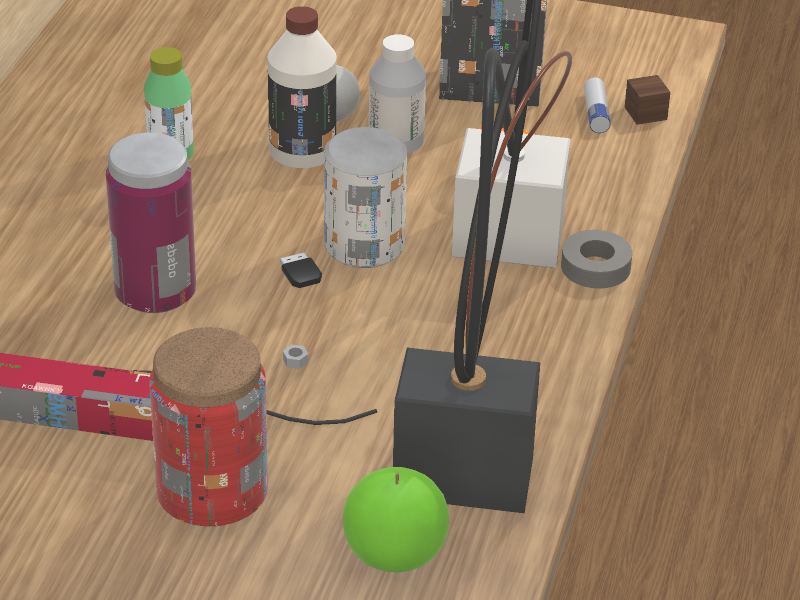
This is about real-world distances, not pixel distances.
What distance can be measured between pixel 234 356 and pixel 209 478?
0.098 m

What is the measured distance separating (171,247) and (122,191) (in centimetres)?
7.0

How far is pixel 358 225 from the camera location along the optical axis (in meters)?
2.012

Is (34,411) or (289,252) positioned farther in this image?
(289,252)

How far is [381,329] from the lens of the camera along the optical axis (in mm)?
1977

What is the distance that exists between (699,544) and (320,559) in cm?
123.4

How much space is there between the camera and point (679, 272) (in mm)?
3348

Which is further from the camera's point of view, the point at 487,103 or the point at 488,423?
the point at 488,423

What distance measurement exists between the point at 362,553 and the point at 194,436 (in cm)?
15.6

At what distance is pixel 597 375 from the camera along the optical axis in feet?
6.343

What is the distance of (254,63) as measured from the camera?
91.12 inches

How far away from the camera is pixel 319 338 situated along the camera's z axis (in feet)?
6.447

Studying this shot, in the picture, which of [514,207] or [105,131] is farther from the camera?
[105,131]

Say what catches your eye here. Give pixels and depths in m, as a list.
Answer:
- nut (295, 356): 1.944 m
- plug (300, 270): 2.027 m

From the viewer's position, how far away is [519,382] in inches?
69.23

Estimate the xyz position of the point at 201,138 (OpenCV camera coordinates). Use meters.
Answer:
(-0.195, -0.159, 2.205)

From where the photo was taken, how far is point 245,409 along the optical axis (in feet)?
5.609

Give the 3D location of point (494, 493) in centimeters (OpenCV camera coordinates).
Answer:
(7.5, 15.4, 178.6)
